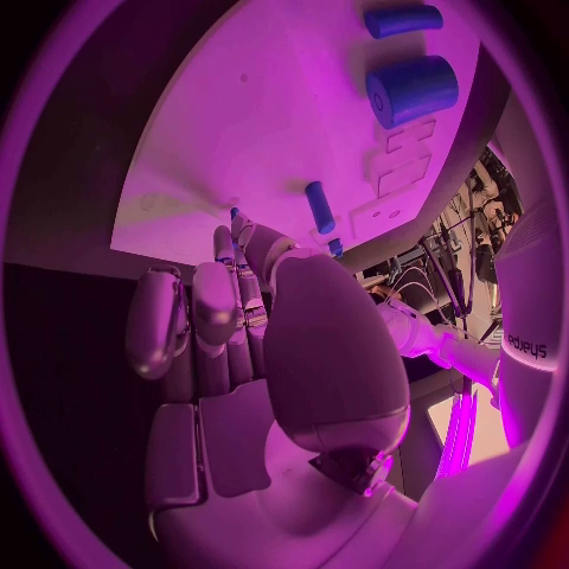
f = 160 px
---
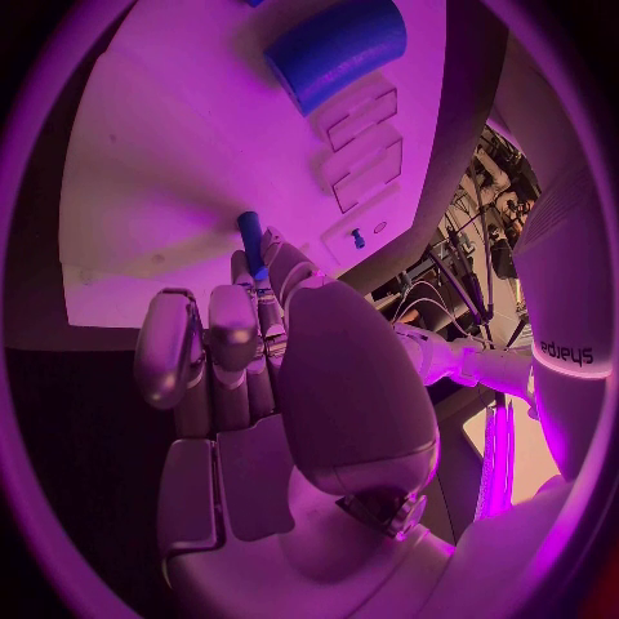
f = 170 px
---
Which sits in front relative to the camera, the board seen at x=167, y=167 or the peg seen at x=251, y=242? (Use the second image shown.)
The board.
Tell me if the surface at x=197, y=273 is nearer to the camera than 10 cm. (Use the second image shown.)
No.
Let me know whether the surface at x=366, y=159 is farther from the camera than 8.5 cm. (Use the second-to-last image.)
Yes.
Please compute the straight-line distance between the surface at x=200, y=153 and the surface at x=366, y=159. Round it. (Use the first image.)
15 cm.
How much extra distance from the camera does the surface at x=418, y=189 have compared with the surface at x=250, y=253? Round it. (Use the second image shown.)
8 cm.
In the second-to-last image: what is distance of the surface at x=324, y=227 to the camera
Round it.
13 cm.
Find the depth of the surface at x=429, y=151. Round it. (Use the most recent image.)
14 cm.
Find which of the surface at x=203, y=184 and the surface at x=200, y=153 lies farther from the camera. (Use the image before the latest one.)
The surface at x=203, y=184.
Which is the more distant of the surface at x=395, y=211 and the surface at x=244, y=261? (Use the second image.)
The surface at x=395, y=211.
